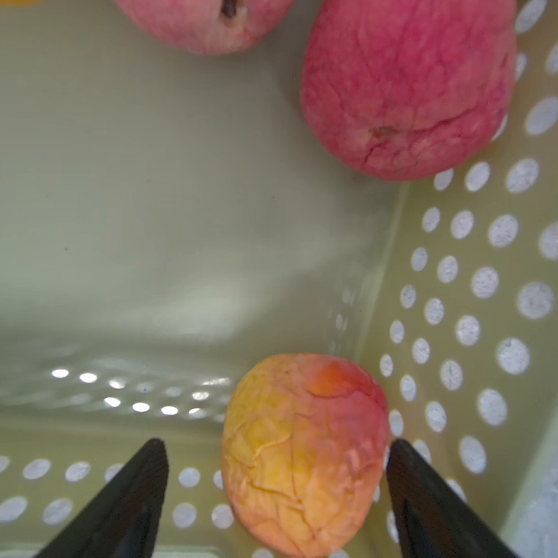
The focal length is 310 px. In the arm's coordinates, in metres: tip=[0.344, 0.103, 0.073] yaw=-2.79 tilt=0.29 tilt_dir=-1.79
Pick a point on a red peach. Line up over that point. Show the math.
Red peach: pixel (199, 26)
Spot straight below the gripper: (280, 450)
Error right in the image ≈ -0.020 m
Error up in the image ≈ 0.114 m
Image right, in the arm's axes = (cos(yaw), sin(yaw)) = (cos(-2.79), sin(-2.79)) = (-0.939, -0.344)
Image up, in the arm's axes = (-sin(yaw), cos(yaw)) = (0.344, -0.939)
Move = error right × image right + error up × image up = -0.020 × (-0.939, -0.344) + 0.114 × (0.344, -0.939) = (0.058, -0.100) m
Target = tip + move = (0.344, 0.103) + (0.058, -0.100) = (0.402, 0.003) m
Distance to move = √(0.058² + (-0.100)²) = 0.116 m
Lined up before the move (within 0.02 m)? 0.116 ≥ 0.02, so no
